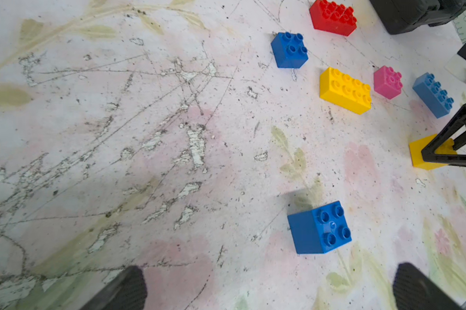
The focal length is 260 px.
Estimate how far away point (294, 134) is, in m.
0.276
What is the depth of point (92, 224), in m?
0.171
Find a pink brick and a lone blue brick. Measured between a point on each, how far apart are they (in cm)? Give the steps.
Pink brick: pixel (388, 82), depth ≈ 35.8 cm
Lone blue brick: pixel (319, 226), depth ≈ 20.5 cm
Gap across the image ≈ 18.1 cm
Depth gap = 35.8 − 20.5 = 15.3 cm
Distance = √(gap across the image² + depth gap²) = √(18.1² + 15.3²) = 23.7 cm
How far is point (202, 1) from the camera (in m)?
0.279
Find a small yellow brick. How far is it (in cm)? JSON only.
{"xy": [416, 147], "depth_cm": 35.6}
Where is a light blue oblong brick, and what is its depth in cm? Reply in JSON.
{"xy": [432, 94], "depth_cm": 41.0}
